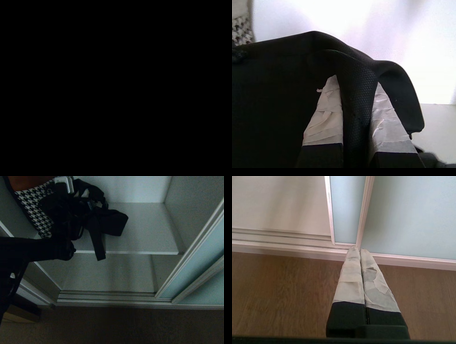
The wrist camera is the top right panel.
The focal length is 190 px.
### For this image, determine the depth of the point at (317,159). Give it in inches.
The camera is 2.9 in from the point at (317,159).

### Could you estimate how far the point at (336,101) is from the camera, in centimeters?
Maybe 10.8 cm.

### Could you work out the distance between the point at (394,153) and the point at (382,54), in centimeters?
52.1 cm or so.

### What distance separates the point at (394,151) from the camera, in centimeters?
Roughly 7.9 cm.

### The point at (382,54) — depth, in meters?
Estimated at 0.577 m.

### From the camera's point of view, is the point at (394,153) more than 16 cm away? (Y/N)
N

